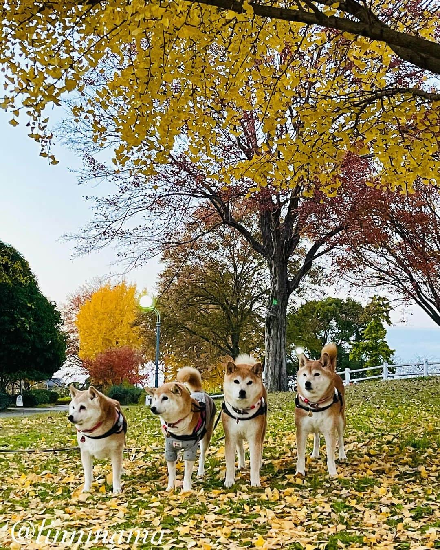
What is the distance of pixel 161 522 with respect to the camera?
153 inches

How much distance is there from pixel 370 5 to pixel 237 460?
5.50m

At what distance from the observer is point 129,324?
28016mm

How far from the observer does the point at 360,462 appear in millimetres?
5418

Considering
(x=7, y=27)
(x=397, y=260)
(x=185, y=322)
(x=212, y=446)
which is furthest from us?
(x=185, y=322)

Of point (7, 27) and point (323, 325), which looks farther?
point (323, 325)

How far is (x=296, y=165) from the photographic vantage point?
6465 millimetres

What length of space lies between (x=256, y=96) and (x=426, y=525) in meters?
5.38

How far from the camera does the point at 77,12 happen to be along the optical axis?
4.51m

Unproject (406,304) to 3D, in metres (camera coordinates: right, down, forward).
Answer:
(5.93, 0.95, 15.24)

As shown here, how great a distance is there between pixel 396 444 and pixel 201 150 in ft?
16.3

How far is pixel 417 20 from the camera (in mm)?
7668

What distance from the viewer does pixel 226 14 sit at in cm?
507

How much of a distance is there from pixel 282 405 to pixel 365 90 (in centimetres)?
686

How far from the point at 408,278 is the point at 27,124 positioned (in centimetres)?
1105

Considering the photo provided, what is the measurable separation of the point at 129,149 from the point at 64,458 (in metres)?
4.24

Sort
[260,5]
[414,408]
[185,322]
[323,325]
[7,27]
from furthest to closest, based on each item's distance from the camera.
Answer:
1. [323,325]
2. [185,322]
3. [414,408]
4. [7,27]
5. [260,5]

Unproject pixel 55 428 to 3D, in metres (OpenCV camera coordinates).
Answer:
(-3.52, 3.28, 10.23)

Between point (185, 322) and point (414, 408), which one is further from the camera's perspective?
point (185, 322)

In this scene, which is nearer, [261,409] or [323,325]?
[261,409]

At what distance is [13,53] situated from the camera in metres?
4.98

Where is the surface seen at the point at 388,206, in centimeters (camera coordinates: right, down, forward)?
(408, -166, 1164)

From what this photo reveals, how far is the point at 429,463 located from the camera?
5.42 metres
